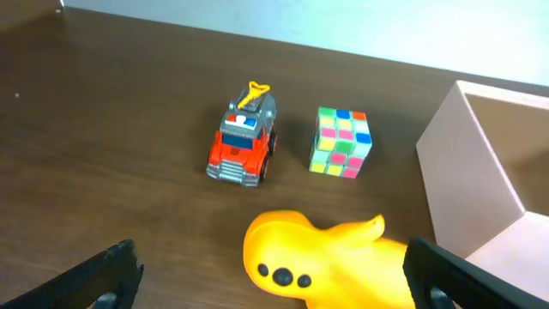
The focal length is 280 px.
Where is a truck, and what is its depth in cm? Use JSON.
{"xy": [244, 140], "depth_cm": 27.2}
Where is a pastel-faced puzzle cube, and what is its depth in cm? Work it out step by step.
Position in the image: (341, 142)
Edges: (337, 175), (347, 110)
Apparent size = √((347 - 337)² + (175 - 110)²) = 66 px
True size ≈ 7.6 cm
Depth = focal length · true size / apparent size = 280 · 7.6 / 66 = 32.2 cm
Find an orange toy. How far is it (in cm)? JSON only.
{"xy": [332, 267], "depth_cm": 19.1}
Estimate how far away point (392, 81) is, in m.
0.518
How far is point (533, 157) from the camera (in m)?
0.358
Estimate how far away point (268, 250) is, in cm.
19.6
